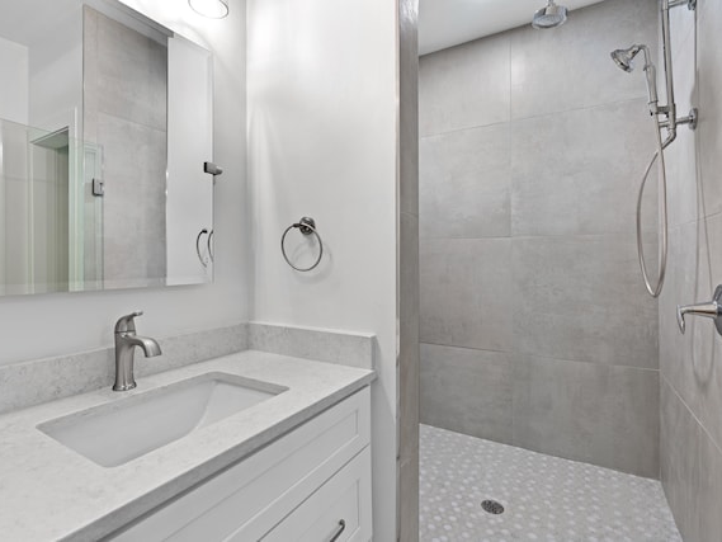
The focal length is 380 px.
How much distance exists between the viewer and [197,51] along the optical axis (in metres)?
1.30

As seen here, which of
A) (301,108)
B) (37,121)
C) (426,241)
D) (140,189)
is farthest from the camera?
(426,241)

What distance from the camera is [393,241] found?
120cm

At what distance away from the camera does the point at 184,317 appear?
128 centimetres

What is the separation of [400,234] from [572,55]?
1.72 meters

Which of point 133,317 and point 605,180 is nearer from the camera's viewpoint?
point 133,317

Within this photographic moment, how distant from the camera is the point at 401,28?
1209 mm

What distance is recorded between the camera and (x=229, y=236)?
1.44 meters

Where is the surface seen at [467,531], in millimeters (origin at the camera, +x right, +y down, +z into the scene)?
(445, 1091, 1623)

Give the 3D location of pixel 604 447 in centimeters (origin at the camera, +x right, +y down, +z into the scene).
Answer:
(130, 94, 208)

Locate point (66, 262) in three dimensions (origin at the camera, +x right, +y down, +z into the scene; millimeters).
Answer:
(-767, -23, 976)

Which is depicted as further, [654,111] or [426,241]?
[426,241]

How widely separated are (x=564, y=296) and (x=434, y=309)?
0.76 meters

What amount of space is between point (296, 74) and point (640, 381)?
85.5 inches

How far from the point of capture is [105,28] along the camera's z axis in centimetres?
107

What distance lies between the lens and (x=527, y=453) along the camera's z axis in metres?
2.25

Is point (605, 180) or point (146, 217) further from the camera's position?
point (605, 180)

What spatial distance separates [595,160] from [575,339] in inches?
37.9

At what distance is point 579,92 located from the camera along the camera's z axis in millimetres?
2098

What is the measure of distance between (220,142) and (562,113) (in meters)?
1.83

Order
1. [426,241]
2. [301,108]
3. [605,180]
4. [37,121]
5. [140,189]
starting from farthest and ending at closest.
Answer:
[426,241] → [605,180] → [301,108] → [140,189] → [37,121]

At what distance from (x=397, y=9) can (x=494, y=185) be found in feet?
4.51

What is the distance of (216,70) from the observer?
138 centimetres
